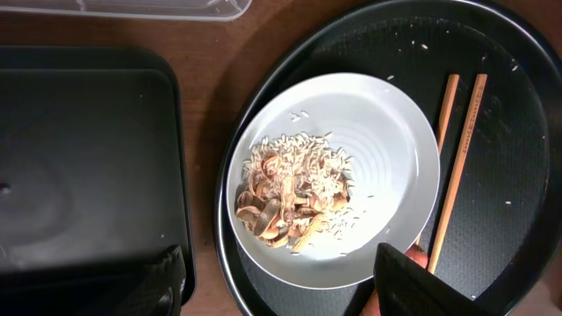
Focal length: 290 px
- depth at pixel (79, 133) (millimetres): 207
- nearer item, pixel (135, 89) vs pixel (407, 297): pixel (407, 297)
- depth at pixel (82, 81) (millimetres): 201
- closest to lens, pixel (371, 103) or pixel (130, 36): pixel (130, 36)
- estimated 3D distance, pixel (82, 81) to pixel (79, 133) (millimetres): 38
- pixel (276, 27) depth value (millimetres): 221
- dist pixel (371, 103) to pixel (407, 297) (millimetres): 191
